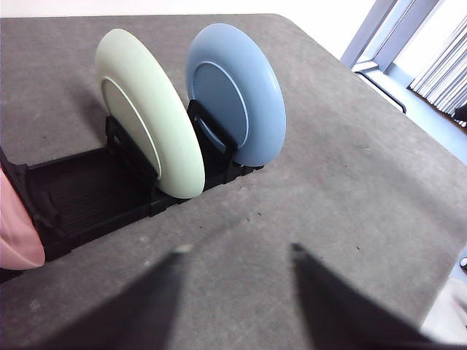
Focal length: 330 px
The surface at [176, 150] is 144 mm above the tabletop.
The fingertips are 258 mm off the tabletop.
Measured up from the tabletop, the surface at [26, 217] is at 33 mm.
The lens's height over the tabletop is 362 mm.
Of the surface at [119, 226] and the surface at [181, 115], the surface at [181, 115] is higher.
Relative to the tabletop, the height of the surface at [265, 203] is 0 mm.
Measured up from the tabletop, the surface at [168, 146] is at 143 mm.
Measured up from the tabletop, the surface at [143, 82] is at 185 mm.
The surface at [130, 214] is 18 mm above the tabletop.
